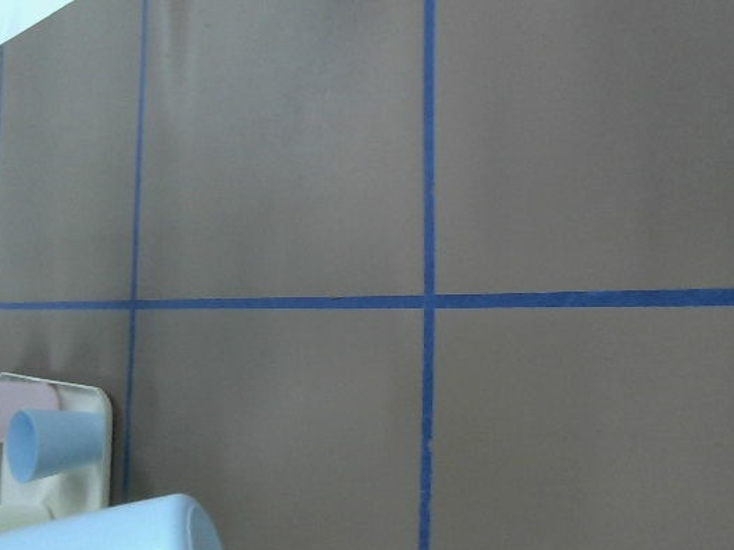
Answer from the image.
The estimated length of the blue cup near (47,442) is 10 cm.
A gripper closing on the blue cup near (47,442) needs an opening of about 6 cm.
